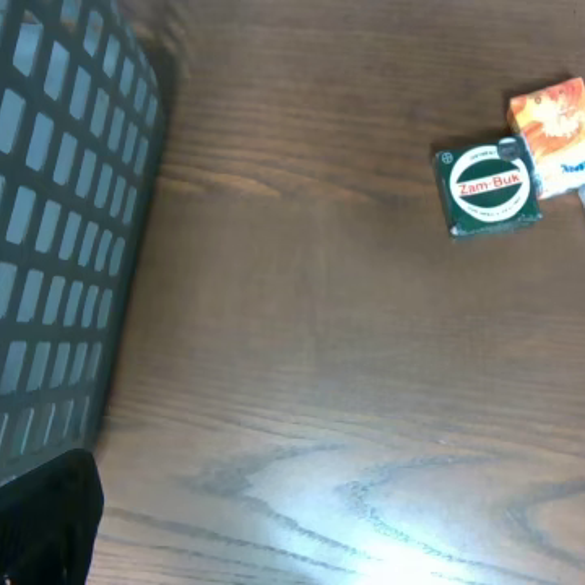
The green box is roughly 2.7 inches across.
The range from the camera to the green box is 14.7 inches.
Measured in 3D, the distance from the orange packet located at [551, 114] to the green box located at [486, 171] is 2.4 inches.
